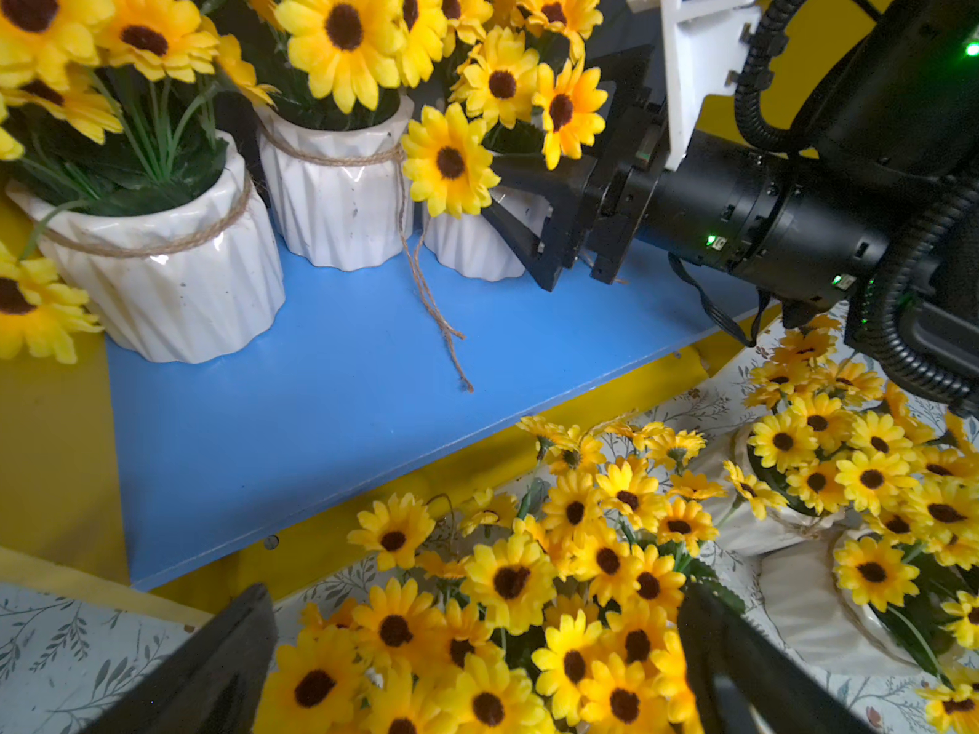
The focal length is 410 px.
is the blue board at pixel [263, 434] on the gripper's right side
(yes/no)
no
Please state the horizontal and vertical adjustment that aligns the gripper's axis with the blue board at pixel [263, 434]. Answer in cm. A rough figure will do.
left 10, then down 3
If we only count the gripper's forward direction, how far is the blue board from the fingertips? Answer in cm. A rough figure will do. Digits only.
11
